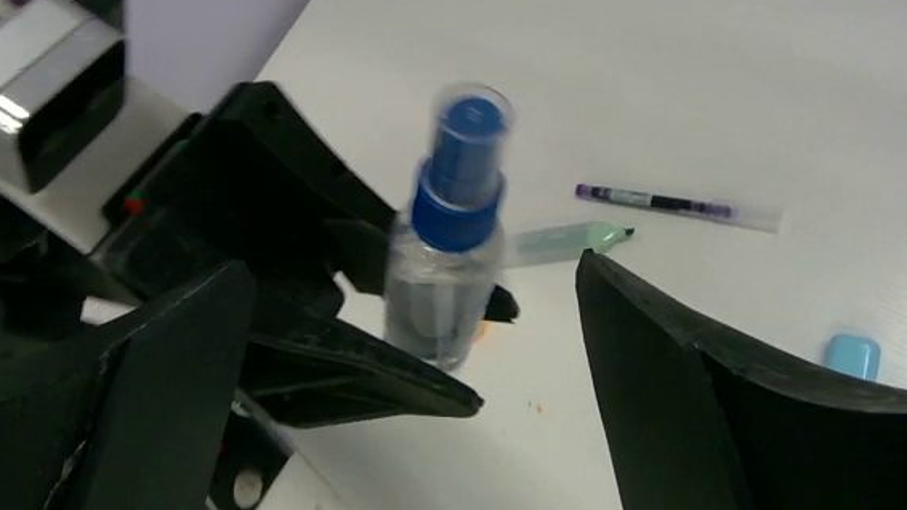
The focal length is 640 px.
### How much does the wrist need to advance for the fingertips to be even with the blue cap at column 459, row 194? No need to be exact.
0.01 m.

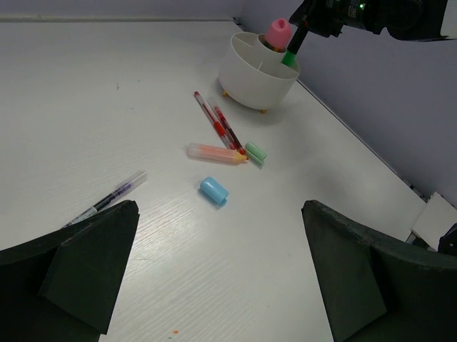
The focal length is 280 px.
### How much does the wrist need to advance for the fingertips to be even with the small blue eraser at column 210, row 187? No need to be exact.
0.16 m.

